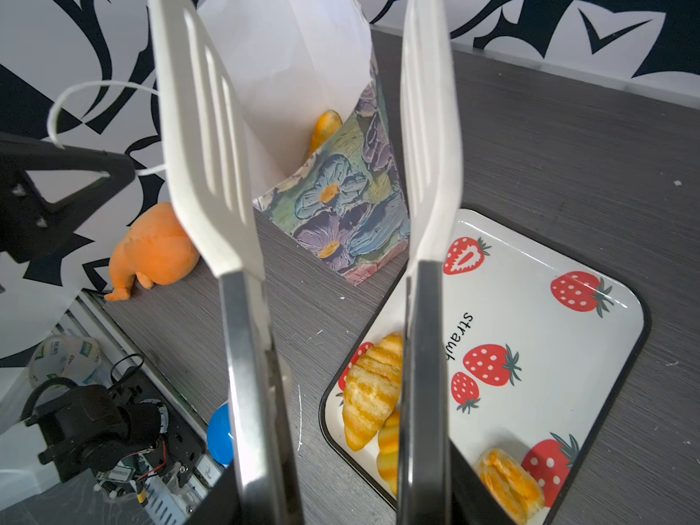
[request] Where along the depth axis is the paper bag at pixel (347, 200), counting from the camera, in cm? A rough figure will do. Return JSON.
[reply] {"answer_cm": 27}
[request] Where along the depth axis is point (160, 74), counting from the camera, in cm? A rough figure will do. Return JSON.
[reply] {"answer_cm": 7}
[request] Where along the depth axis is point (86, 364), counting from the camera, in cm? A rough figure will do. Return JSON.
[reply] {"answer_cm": 50}
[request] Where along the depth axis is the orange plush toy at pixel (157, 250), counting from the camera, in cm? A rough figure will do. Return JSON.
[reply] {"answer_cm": 45}
